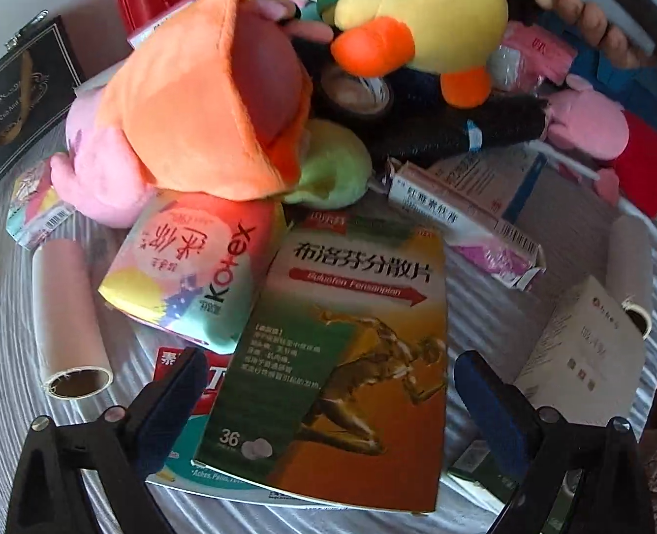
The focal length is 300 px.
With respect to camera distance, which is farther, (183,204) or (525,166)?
(525,166)

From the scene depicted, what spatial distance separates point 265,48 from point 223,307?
0.376 feet

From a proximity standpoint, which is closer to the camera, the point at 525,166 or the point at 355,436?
the point at 355,436

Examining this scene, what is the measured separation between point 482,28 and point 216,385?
22.3 centimetres

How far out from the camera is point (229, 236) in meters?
0.134

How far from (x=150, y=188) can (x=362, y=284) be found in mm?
116

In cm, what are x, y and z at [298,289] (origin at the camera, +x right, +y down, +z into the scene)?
(-1.3, 1.0, 13.5)

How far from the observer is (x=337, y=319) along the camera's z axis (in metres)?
0.125

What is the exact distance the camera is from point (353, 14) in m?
0.124

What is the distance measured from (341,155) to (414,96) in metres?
0.077

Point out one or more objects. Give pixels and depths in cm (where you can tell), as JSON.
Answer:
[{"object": "Kotex pack", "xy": [196, 267], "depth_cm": 12.6}, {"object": "paper roll", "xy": [68, 316]}, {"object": "orange-and-pink plush", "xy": [201, 99], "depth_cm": 9.3}, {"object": "green-and-orange ibuprofen medicine box", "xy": [334, 365], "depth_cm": 11.2}, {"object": "black box", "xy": [14, 99]}]

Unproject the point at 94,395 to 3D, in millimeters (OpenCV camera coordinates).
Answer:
(-146, 81, 134)

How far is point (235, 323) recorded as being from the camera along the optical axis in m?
0.120

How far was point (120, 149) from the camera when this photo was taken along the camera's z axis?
11.1cm

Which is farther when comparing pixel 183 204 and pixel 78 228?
pixel 78 228

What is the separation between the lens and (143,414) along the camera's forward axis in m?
0.065

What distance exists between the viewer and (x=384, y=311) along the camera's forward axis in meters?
0.129

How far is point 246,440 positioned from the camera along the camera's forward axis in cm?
9.1
